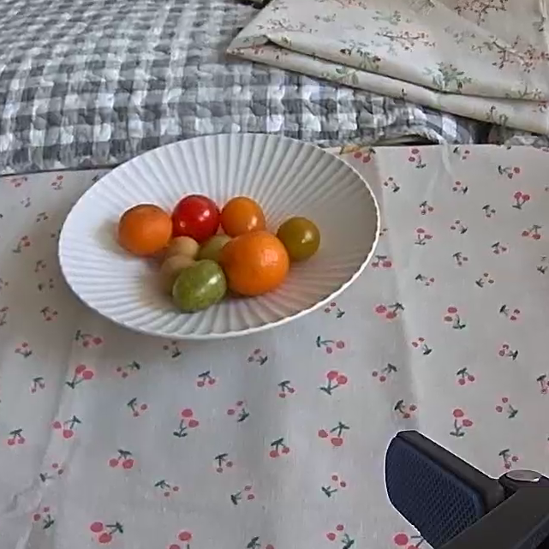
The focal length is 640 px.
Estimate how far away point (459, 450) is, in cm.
30.7
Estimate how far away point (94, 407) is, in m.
0.373
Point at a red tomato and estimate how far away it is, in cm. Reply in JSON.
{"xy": [196, 217], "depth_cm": 43.5}
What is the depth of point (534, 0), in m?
0.523
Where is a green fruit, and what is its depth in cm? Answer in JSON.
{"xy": [200, 286], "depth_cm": 37.7}
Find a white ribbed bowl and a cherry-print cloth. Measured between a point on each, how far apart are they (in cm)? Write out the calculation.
White ribbed bowl: at (113, 306), depth ~ 38.4 cm
Cherry-print cloth: at (438, 378), depth ~ 34.4 cm
Gap across the image ~ 19.3 cm
Depth gap = 38.4 - 34.4 = 4.0 cm
Straight-line distance = sqrt(gap across the image**2 + depth gap**2) = sqrt(19.3**2 + 4.0**2) = 19.7 cm
